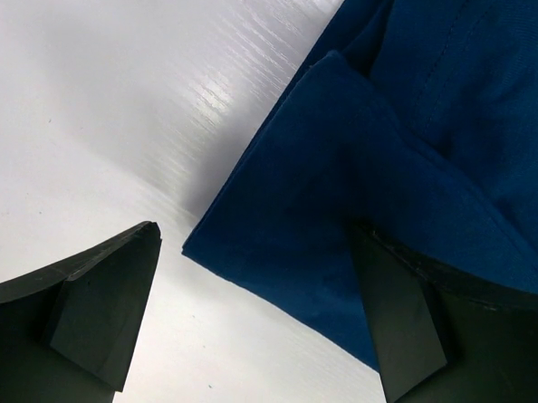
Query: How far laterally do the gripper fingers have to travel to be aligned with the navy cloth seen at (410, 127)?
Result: Should be 5.8 cm right.
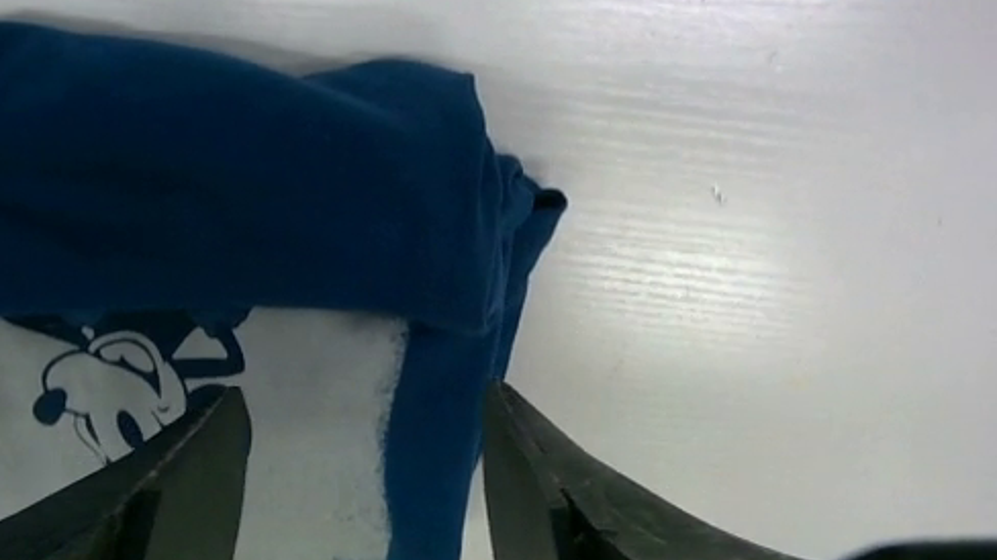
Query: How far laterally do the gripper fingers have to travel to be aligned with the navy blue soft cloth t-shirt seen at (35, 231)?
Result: Should be 8.8 cm left.
